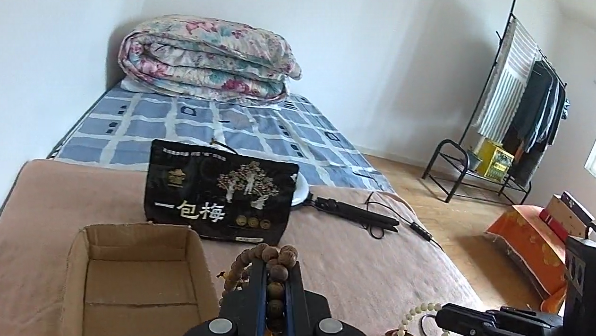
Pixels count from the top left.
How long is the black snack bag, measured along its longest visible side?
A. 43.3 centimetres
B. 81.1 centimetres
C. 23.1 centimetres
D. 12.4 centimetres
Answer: C
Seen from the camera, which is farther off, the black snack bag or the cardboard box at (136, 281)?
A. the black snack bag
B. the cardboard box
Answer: A
